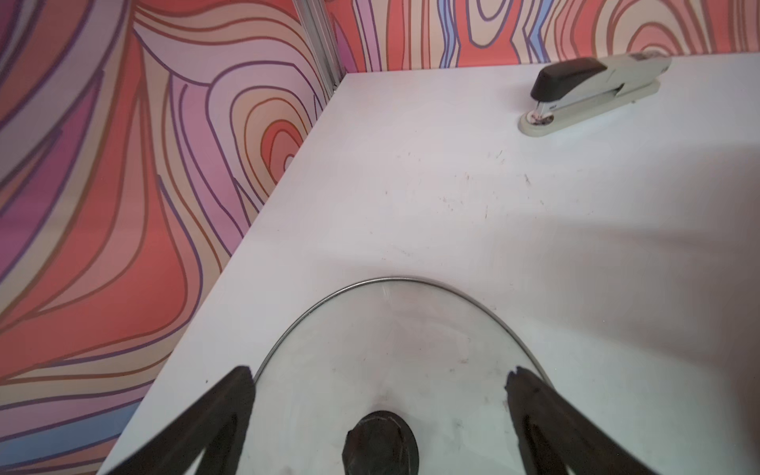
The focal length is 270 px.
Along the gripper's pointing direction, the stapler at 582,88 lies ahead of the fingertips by 24 centimetres.
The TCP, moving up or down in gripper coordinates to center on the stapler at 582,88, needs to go 9 centimetres up.
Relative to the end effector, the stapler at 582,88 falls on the right.
